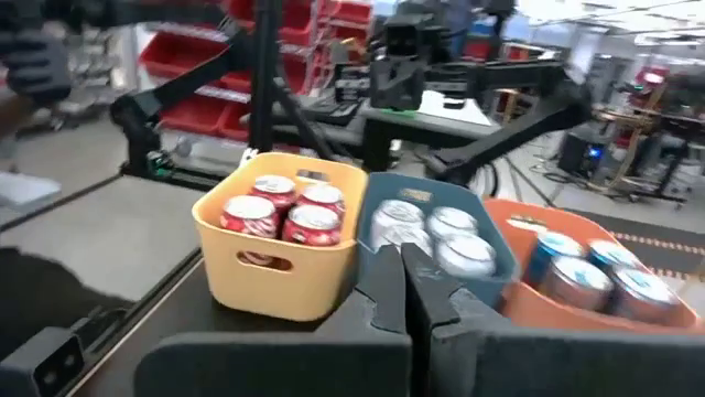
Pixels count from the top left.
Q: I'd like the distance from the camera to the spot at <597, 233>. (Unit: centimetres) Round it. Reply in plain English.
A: I'd estimate 51 centimeters.
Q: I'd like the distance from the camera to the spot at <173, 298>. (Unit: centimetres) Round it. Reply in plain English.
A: I'd estimate 43 centimeters.
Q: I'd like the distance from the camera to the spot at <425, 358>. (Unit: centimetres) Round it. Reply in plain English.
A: I'd estimate 7 centimeters.
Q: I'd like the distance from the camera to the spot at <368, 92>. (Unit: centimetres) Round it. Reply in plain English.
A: I'd estimate 50 centimeters.
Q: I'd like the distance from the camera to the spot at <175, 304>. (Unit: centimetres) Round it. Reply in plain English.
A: I'd estimate 42 centimeters.
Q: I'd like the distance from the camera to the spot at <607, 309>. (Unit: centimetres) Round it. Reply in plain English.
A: I'd estimate 38 centimeters.
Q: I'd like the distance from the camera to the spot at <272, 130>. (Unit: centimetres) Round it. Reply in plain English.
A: It's about 64 centimeters away.
